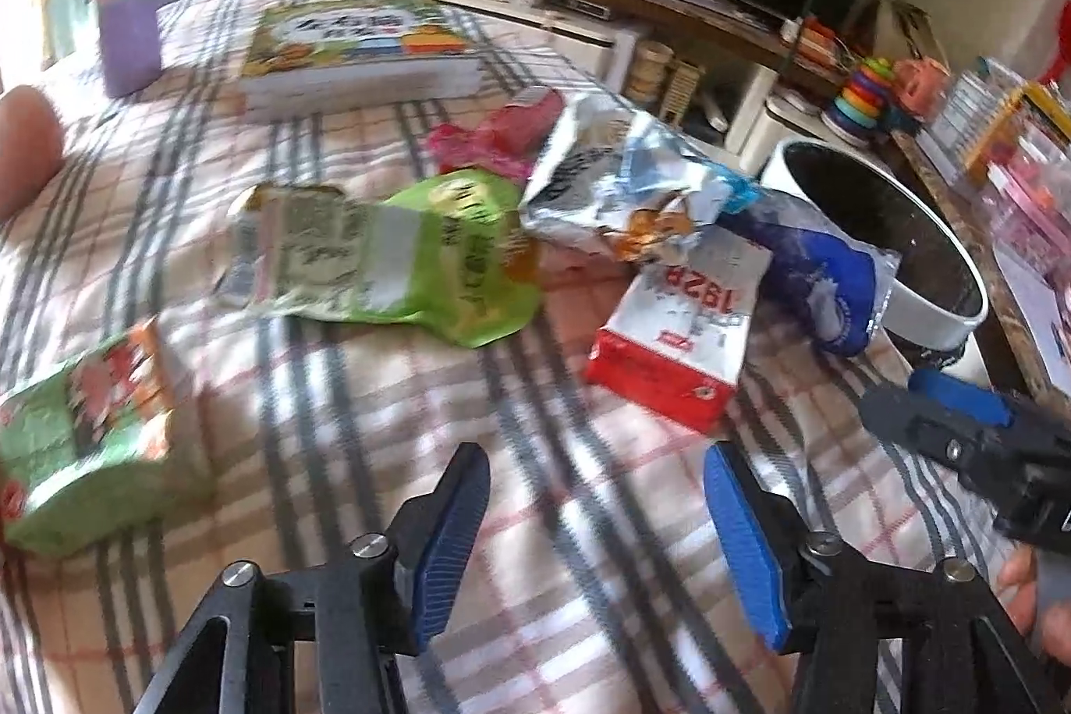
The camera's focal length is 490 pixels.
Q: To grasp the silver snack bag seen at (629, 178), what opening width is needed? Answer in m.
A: Approximately 0.062 meters.
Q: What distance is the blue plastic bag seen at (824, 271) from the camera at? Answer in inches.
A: Approximately 7.9 inches.
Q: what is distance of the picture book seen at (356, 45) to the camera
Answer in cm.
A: Approximately 25.8 centimeters.
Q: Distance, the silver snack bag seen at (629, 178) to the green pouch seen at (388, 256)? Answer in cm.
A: Approximately 8.9 centimeters.
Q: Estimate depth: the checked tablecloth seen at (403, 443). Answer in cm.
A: Approximately 14.3 centimeters.
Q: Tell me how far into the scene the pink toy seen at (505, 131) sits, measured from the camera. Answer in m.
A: Approximately 0.223 meters.
